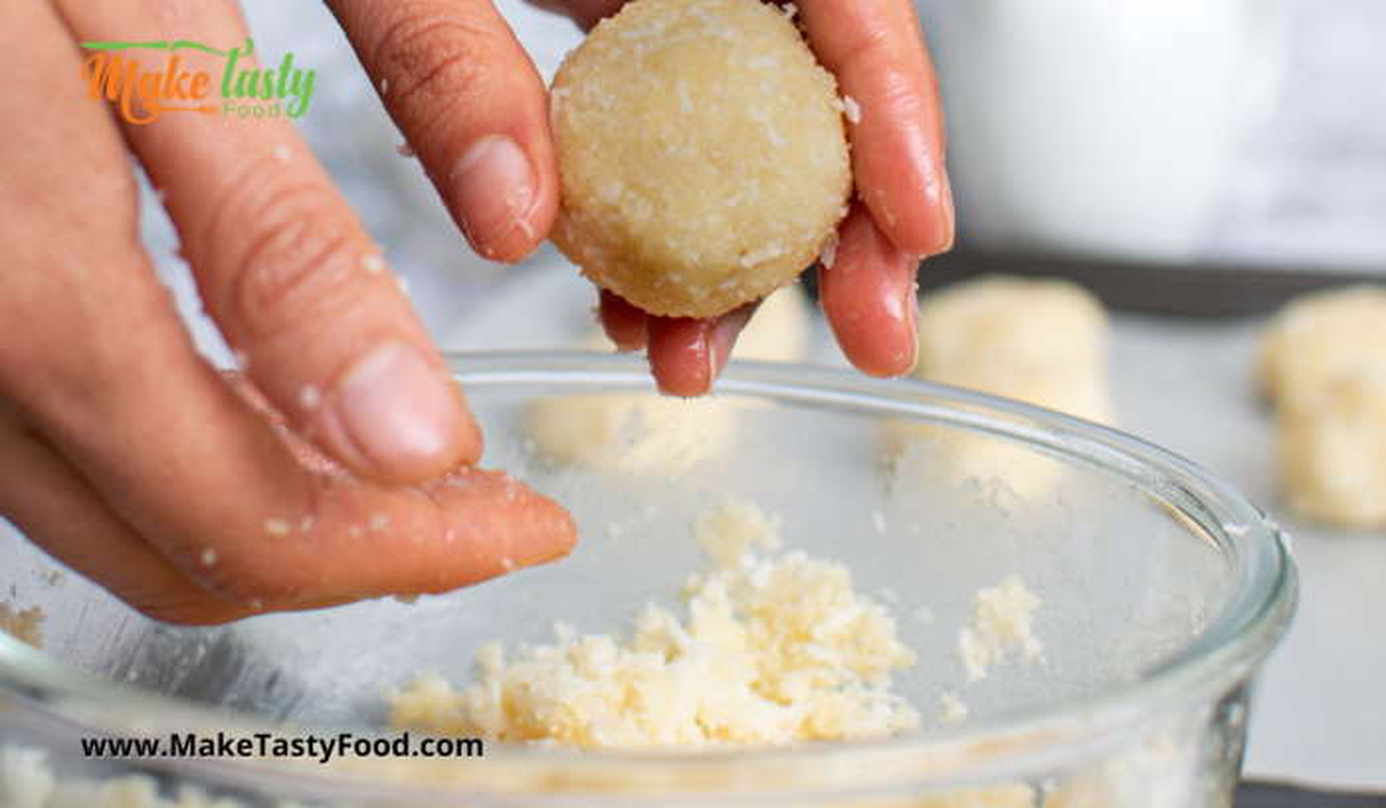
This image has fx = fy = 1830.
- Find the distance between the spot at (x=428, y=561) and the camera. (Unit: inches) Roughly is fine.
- 6 inches
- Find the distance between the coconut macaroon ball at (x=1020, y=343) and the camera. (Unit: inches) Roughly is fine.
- 14 inches
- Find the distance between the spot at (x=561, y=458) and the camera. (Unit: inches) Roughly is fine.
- 8 inches
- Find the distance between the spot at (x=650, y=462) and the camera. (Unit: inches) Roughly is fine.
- 8 inches
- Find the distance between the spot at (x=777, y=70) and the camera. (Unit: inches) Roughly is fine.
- 7 inches
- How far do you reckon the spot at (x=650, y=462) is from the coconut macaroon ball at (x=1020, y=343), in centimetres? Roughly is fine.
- 16 centimetres
